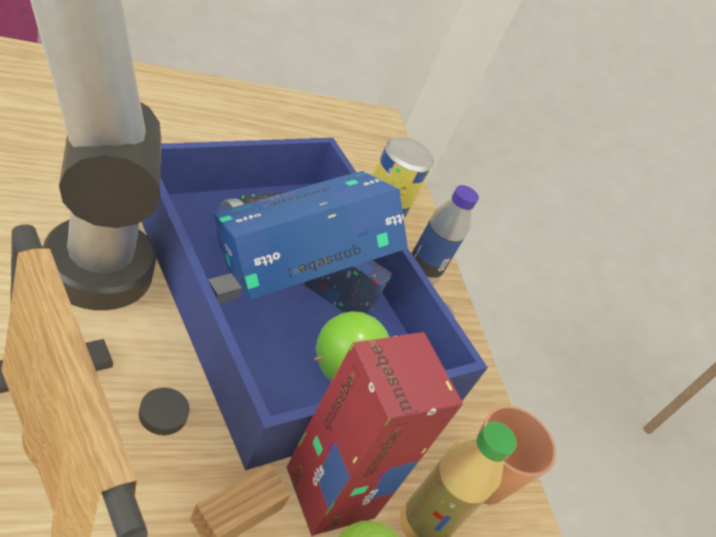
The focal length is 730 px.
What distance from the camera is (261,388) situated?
0.742m

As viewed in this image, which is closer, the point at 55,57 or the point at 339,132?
the point at 55,57

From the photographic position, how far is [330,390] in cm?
60.1

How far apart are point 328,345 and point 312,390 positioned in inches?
2.27

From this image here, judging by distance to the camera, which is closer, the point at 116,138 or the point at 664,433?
the point at 116,138

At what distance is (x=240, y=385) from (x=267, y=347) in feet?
0.400

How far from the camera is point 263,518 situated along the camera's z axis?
644 millimetres

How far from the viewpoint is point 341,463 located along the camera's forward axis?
1.945 feet

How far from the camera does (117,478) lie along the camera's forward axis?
1.407 feet

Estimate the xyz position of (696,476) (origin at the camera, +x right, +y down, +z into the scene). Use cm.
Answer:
(98.8, 60.7, 213.1)

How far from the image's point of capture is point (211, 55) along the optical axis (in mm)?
2814

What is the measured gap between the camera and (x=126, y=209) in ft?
2.170

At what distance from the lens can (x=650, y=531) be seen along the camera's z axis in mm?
1936

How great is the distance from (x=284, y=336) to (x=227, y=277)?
0.090 meters

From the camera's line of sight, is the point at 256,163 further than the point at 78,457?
Yes

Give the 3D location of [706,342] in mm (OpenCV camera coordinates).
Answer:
(1242, 263, 2603)

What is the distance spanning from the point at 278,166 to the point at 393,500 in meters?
0.449

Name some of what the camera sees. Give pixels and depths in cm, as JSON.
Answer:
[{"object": "cap", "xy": [164, 411], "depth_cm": 67.8}, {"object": "block", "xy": [225, 288], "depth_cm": 79.4}, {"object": "box", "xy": [370, 430], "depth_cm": 54.7}, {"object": "bottle", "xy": [445, 233], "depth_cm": 87.8}]
